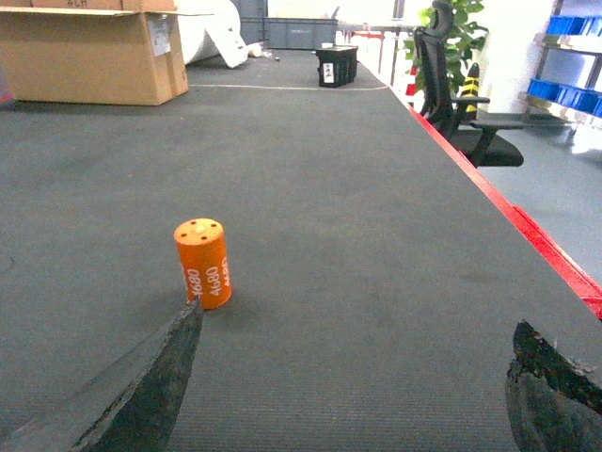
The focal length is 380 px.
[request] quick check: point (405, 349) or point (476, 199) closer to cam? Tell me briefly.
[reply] Looking at point (405, 349) and point (476, 199), the camera sits closer to point (405, 349).
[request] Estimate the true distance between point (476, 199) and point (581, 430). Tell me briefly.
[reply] The actual distance between point (476, 199) and point (581, 430) is close to 60.3 cm.
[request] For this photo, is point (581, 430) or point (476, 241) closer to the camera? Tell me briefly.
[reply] Between point (476, 241) and point (581, 430), the nearer to the camera turns out to be point (581, 430).
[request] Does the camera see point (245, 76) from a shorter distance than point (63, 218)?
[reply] No
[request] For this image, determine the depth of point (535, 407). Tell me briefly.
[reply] Seen from the camera, point (535, 407) lies at a depth of 8.5 cm.
